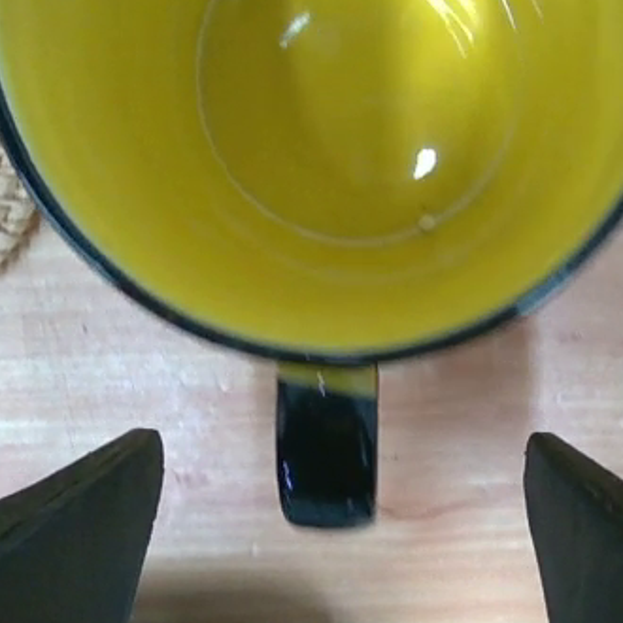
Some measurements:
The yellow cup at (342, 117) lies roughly 78 mm from the fingertips.
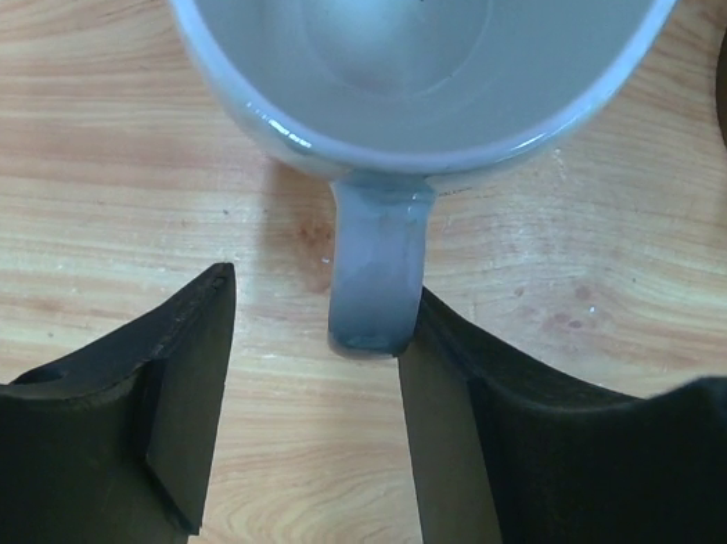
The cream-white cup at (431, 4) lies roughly 86 mm from the fingertips.
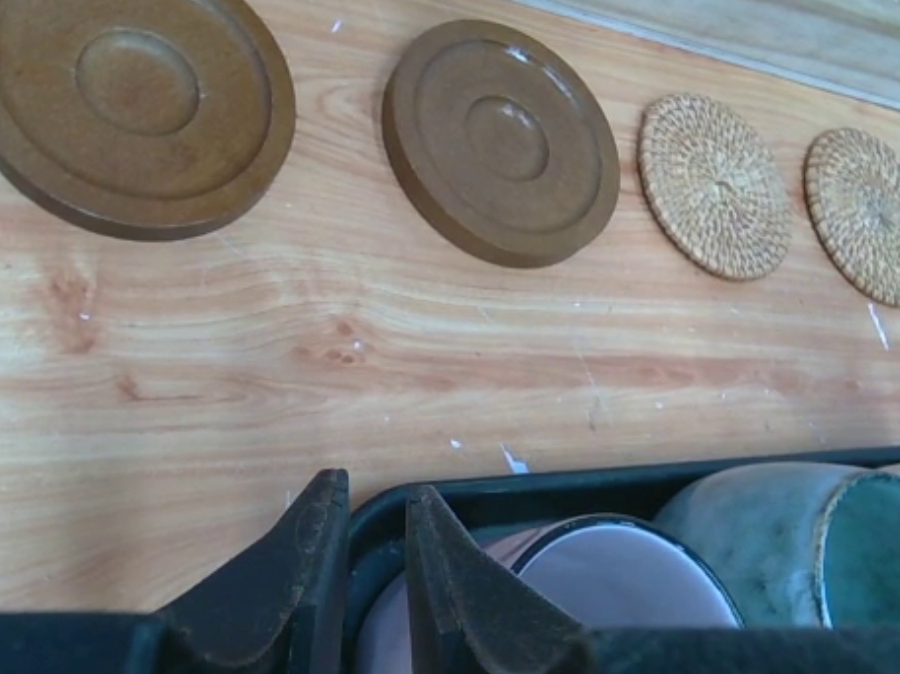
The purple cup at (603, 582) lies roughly 99 mm from the fingertips.
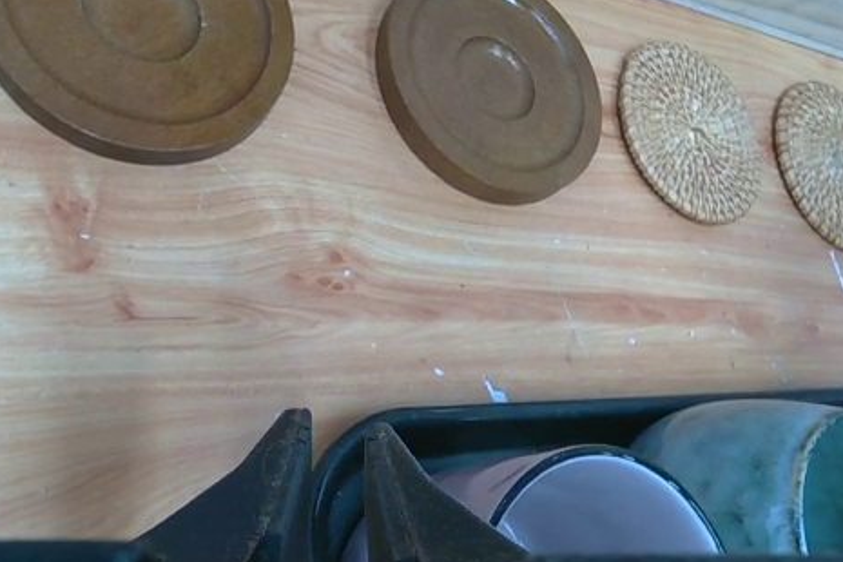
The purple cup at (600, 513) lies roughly 103 mm from the fingertips.
